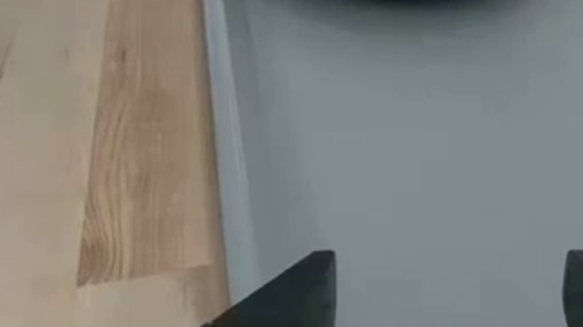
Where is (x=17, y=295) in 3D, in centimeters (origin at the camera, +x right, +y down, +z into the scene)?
(-8.9, 4.4, 21.2)

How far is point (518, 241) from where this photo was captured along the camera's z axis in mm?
211

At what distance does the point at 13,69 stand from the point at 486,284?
244 millimetres

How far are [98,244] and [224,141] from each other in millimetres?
58

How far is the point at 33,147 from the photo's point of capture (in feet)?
0.870

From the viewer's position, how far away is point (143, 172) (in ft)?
0.824

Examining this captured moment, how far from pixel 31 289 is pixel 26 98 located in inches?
4.37

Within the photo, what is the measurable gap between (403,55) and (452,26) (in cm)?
4.3

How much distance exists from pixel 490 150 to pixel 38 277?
0.591 feet

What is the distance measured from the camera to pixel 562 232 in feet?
0.697

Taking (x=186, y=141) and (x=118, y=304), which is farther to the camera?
(x=186, y=141)

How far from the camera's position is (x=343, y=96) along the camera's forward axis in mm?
280

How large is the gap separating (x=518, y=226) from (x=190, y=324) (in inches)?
4.90

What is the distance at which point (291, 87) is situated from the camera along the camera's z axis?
0.942 feet

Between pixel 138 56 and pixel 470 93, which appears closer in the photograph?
pixel 470 93

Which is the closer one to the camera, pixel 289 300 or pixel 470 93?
pixel 289 300

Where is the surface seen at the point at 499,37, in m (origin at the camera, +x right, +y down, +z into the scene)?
(0.116, -0.071, 0.314)

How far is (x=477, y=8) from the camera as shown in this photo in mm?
338

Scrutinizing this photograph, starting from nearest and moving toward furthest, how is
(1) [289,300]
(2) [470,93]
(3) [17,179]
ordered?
(1) [289,300] < (3) [17,179] < (2) [470,93]

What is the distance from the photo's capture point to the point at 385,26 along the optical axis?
325 millimetres

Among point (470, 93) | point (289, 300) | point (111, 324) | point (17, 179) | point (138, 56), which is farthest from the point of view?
point (138, 56)

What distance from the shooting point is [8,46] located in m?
0.322

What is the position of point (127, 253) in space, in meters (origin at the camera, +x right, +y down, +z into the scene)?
(-0.057, 0.032, 0.221)
